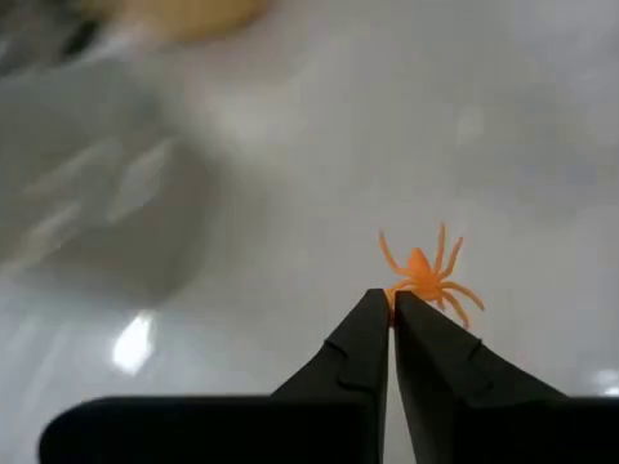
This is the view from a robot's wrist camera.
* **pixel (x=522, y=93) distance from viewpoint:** 0.214 meters
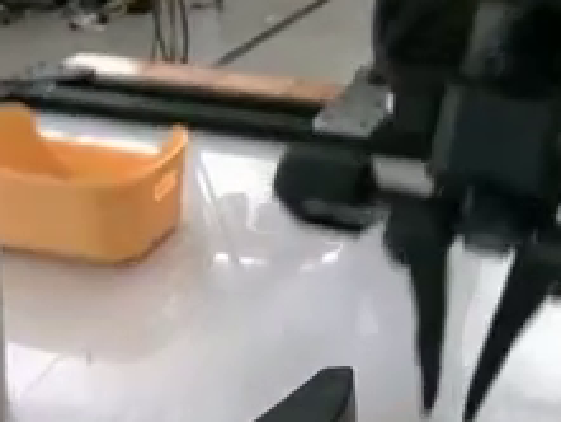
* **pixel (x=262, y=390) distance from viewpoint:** 0.409 meters
